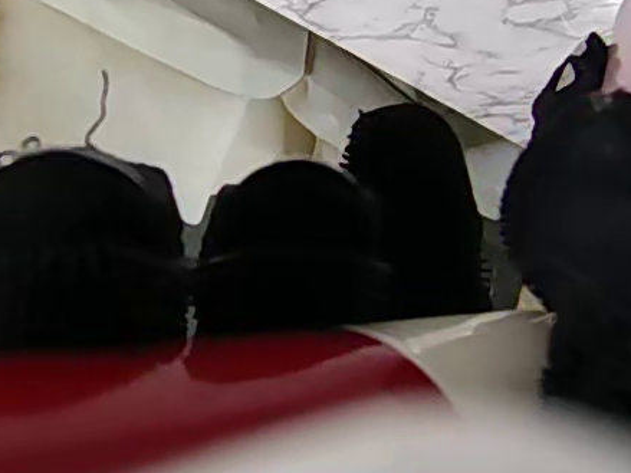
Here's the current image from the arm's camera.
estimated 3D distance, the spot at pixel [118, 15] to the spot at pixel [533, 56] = 370 mm
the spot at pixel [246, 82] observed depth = 832 mm
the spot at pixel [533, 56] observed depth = 656 mm
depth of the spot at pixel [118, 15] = 704 mm
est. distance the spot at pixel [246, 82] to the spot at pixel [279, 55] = 52 mm
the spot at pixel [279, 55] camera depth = 850 mm
